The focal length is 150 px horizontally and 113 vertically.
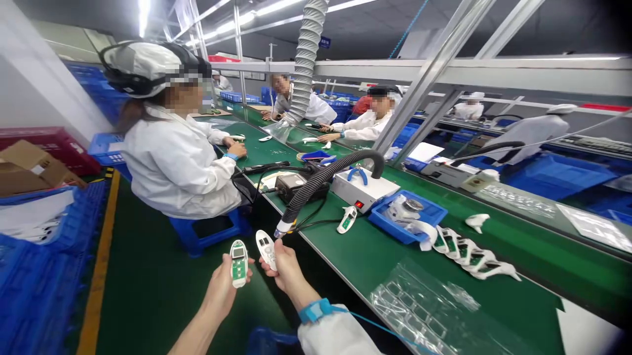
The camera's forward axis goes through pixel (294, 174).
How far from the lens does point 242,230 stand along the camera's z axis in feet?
3.587

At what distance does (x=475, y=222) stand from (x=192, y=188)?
3.087ft

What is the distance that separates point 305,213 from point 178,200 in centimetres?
49.2

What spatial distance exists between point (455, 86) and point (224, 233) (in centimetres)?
142.3

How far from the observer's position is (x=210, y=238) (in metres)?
0.937

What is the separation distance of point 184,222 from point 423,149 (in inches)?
57.24

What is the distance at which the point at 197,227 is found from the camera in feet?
2.792

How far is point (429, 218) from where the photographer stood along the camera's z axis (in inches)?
19.99

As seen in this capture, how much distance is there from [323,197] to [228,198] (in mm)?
463

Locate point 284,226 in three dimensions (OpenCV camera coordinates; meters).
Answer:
(-0.021, 0.145, 0.326)

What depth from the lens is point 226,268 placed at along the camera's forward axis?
0.322 meters

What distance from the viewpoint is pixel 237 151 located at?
0.692 m

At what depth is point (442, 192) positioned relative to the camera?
0.787 meters

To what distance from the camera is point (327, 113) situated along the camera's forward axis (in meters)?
1.675

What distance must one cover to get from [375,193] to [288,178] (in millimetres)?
262

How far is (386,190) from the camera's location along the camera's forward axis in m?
0.460

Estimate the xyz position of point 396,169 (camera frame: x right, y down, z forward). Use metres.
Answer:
(0.565, -0.044, 0.860)

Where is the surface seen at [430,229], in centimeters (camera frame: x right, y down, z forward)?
(34.0, 18.2, 38.7)
